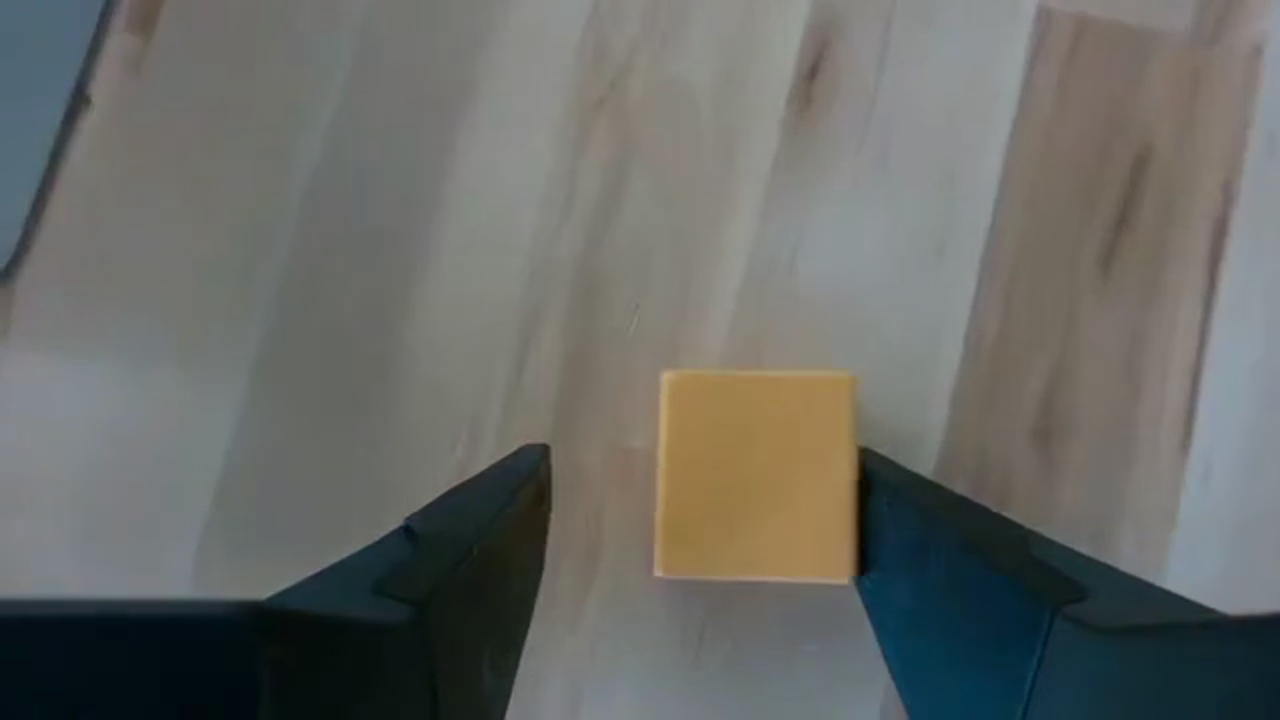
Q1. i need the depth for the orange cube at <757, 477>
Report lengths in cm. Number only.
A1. 9.5

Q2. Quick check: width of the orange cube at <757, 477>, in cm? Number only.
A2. 2.9

